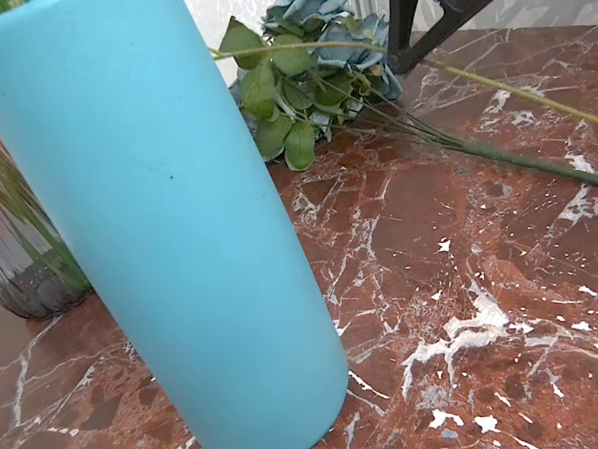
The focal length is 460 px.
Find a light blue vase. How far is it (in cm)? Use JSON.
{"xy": [91, 73], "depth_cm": 13.5}
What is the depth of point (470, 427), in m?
0.242
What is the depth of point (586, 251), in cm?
30.5
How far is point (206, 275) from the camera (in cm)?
17.9
